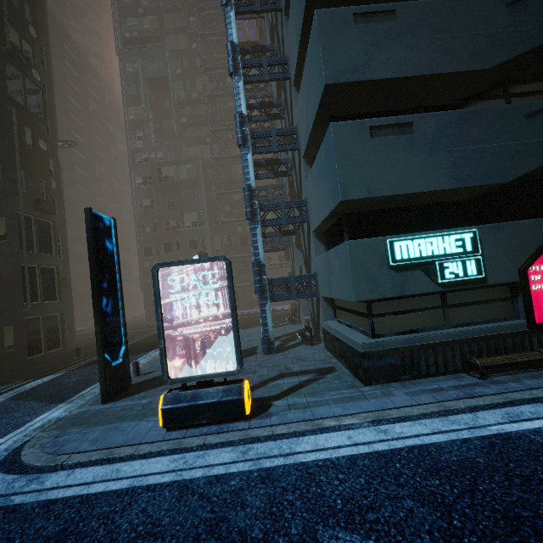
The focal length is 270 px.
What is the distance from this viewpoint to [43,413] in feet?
24.1

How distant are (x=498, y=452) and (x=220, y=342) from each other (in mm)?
12025

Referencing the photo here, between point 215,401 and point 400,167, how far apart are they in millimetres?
6919

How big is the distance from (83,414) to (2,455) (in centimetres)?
155

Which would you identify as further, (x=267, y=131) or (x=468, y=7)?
(x=267, y=131)

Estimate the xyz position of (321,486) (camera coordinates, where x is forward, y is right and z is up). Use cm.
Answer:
(357, 66, -283)

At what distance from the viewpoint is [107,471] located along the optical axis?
14.6 feet

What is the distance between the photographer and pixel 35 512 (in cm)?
372

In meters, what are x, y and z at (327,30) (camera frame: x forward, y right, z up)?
(6.93, 1.42, 6.16)

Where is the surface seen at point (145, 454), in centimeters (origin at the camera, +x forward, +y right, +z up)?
(484, -225, -326)

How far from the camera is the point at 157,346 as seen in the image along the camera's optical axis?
1554 centimetres

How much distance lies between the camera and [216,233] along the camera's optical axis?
112 ft

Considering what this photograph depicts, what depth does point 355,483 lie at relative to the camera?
355 centimetres

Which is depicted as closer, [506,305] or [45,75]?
[506,305]

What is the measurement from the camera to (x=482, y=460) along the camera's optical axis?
3.69 metres

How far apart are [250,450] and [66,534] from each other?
249cm

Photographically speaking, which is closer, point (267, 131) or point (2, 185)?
point (267, 131)

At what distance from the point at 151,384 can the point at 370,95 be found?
1070 centimetres

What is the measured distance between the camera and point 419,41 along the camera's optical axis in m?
6.98

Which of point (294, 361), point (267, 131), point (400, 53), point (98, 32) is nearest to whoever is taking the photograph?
point (400, 53)

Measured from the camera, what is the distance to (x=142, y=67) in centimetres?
3500

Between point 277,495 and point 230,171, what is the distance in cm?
3521

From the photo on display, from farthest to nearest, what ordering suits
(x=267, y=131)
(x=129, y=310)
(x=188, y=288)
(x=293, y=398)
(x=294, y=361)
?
(x=129, y=310)
(x=188, y=288)
(x=267, y=131)
(x=294, y=361)
(x=293, y=398)
